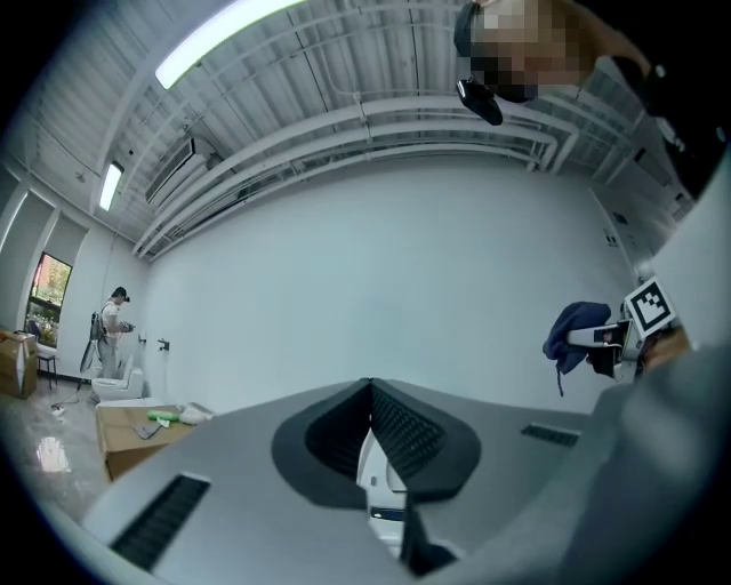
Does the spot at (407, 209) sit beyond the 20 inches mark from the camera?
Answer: yes
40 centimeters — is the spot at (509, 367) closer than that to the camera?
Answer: no
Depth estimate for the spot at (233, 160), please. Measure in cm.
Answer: About 93.4 centimeters.
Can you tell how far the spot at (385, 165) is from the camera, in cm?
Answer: 120.3 centimeters.
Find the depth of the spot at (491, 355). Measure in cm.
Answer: Looks like 67.2 centimeters.
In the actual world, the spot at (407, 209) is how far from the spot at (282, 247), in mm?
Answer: Roughly 883 millimeters in a straight line.
